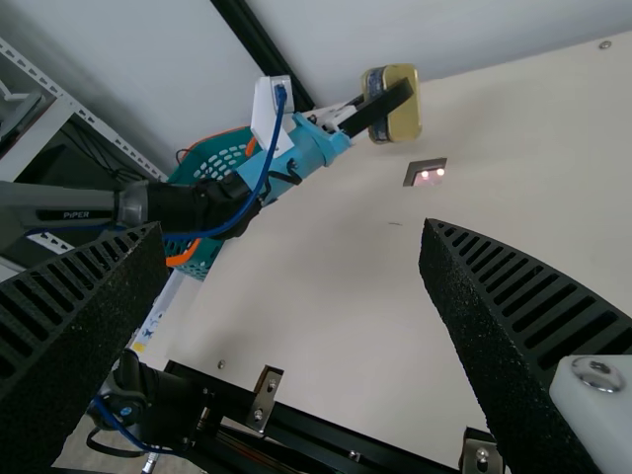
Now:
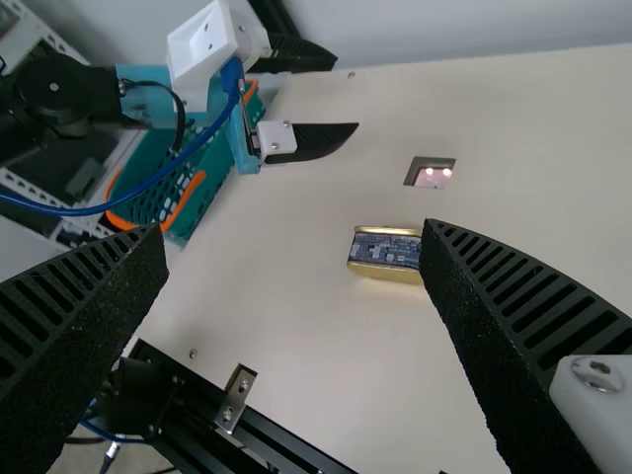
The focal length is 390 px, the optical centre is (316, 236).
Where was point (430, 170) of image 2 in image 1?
[425, 172]
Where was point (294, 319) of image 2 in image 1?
[315, 317]
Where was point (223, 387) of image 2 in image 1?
[252, 389]
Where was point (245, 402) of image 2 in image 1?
[274, 399]
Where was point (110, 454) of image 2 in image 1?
[146, 470]
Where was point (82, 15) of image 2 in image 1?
[108, 90]
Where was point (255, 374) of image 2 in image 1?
[281, 373]
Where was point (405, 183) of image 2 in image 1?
[404, 184]
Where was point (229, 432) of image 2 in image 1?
[261, 430]
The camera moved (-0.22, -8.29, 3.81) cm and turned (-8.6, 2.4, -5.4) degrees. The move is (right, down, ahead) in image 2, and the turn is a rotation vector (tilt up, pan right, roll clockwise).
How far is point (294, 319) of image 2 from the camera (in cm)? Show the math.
Same point in image 1: (315, 317)
Lens distortion: small
With the camera's turn undone = (315, 317) rotated by (8.6, -2.4, 5.4) degrees = (294, 256)
Shift in y = 256 − 319 = -63 px
Pixels from centre = 256 − 236 = 20 px
Depth = (focal length × move down − pixels from centre × move ahead) / shift = (390 × (-8.29) − 20 × 3.81) / (-63) = (-3233.1 − 76.2) / (-63) = -3309.3 / (-63) = 52.5 cm
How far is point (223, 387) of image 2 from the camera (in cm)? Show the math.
Same point in image 1: (252, 389)
Lens distortion: small
With the camera's turn undone = (252, 389) rotated by (8.6, -2.4, 5.4) degrees = (227, 319)
Shift in y = 319 − 387 = -68 px
Pixels from centre = 319 − 236 = 83 px
Depth = (focal length × move down − pixels from centre × move ahead) / shift = (390 × (-8.29) − 83 × 3.81) / (-68) = (-3233.1 − 316.23) / (-68) = -3549.33 / (-68) = 52.2 cm
